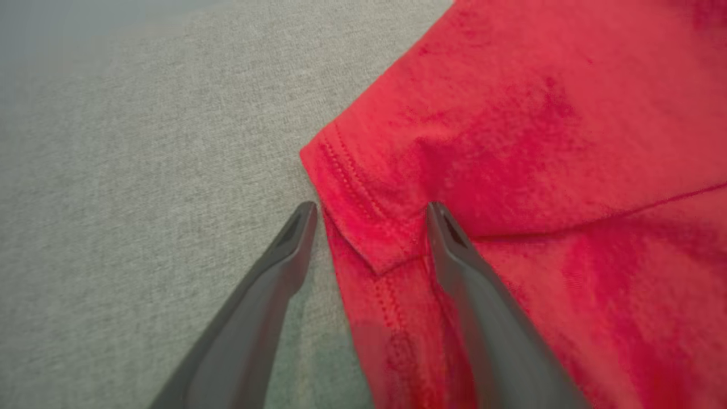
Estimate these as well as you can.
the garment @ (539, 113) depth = 8.8 cm.
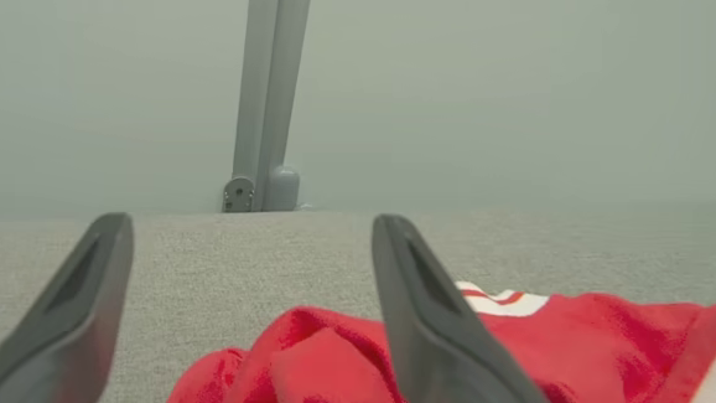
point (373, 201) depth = 80.7 cm.
